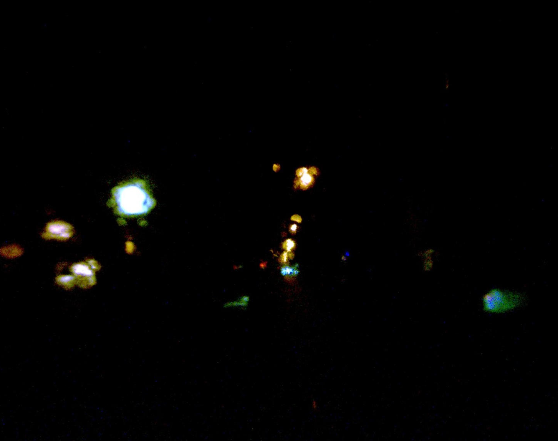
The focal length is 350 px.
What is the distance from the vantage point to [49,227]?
9.41 m

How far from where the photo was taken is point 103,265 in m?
10.4

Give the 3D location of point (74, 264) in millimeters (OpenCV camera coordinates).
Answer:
(-5586, 1269, 9754)

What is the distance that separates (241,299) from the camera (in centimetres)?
1309

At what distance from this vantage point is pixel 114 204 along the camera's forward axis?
1091 centimetres

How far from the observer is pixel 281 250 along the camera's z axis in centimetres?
5797

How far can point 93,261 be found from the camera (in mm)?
10071

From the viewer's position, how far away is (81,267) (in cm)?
985

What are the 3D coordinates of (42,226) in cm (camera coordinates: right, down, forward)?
(-612, 24, 949)

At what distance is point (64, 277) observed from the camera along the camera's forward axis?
7969 millimetres

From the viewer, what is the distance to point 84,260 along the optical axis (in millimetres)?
9922
